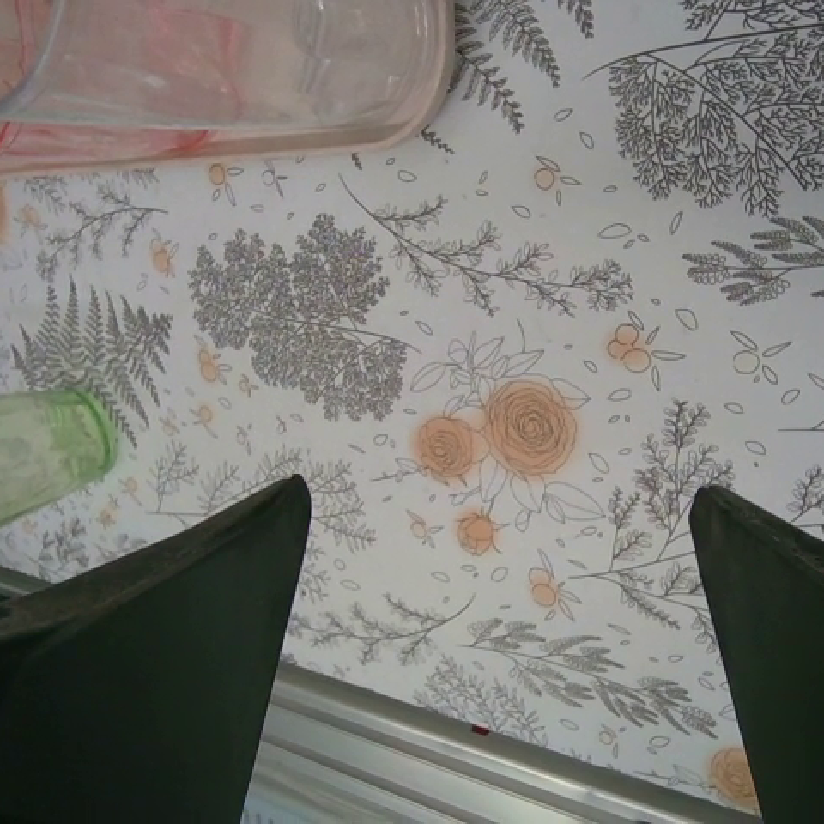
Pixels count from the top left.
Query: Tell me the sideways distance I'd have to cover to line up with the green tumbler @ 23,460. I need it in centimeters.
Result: left 24.8
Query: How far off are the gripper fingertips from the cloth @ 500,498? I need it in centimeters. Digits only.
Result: 13.1
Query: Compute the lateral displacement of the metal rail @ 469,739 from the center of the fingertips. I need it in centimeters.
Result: left 1.6
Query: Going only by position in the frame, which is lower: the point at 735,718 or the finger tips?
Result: the point at 735,718
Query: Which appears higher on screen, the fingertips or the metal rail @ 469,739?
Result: the fingertips
